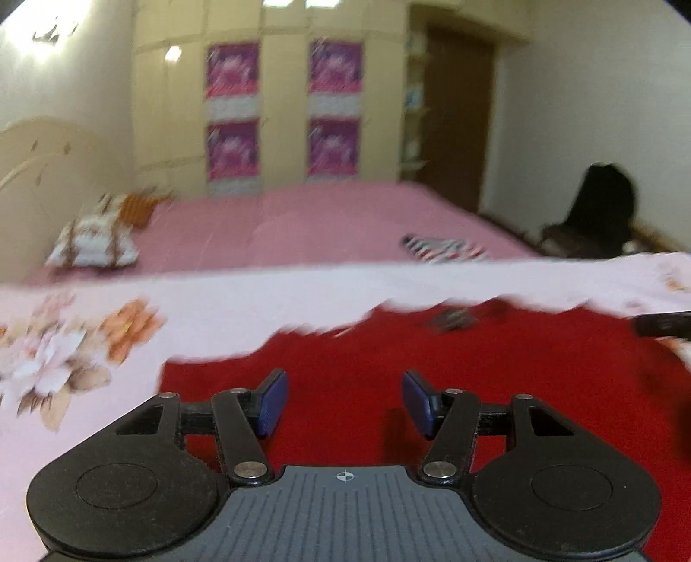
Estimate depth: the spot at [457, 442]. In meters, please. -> 0.073 meters
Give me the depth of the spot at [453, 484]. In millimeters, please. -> 59 millimeters
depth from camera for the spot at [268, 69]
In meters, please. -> 1.757 meters
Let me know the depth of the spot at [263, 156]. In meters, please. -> 2.100 meters
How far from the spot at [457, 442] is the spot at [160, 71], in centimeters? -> 253.8 centimeters
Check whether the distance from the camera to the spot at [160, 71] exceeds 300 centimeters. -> nope
